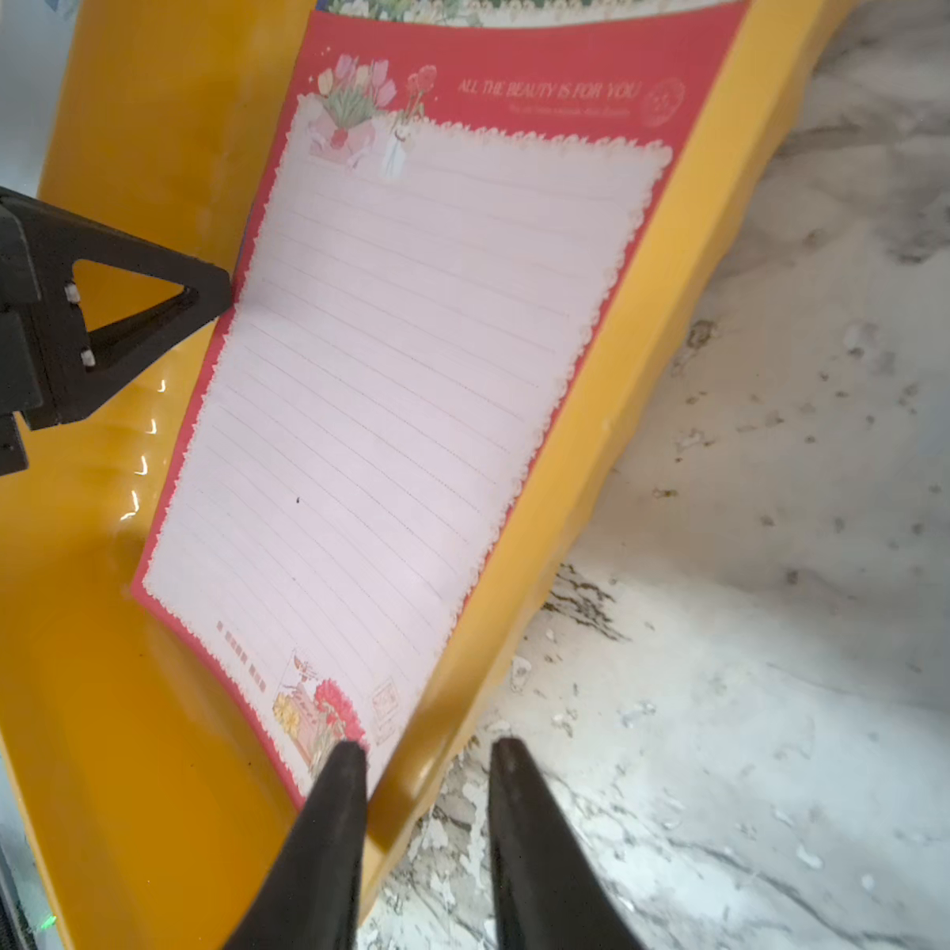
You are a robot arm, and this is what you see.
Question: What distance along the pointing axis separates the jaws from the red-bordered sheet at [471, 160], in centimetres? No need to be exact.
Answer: 11 cm

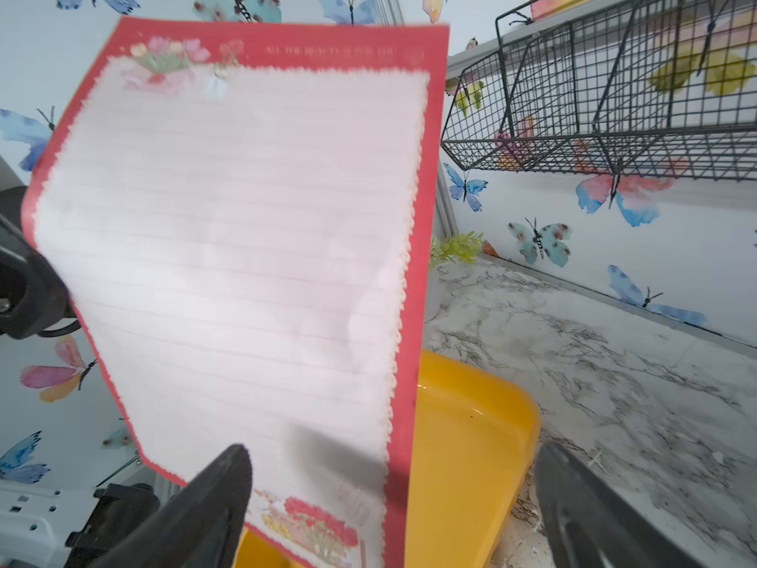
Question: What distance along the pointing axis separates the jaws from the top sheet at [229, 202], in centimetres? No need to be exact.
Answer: 4 cm

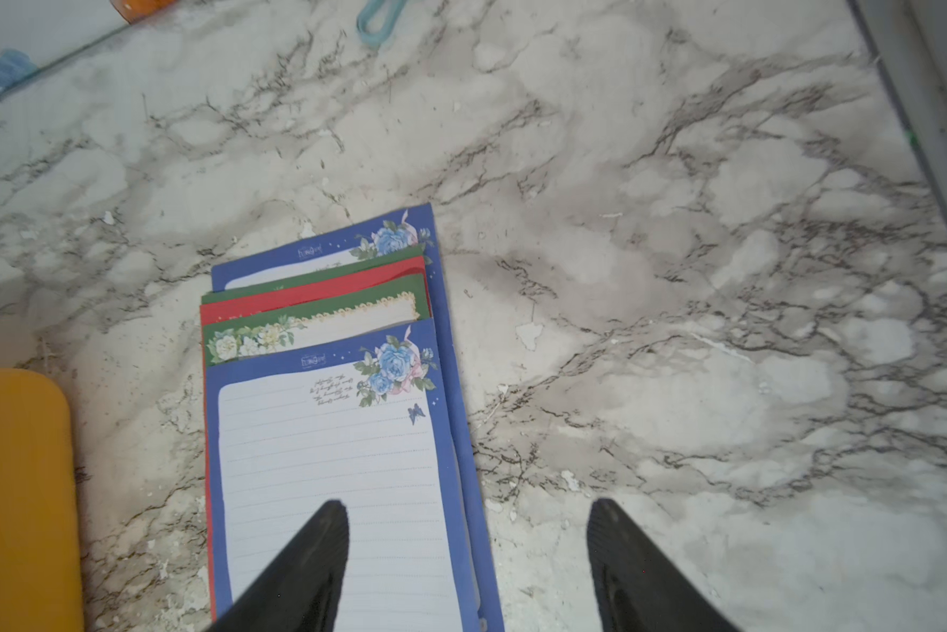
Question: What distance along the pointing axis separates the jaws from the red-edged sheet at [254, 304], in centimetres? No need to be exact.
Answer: 17 cm

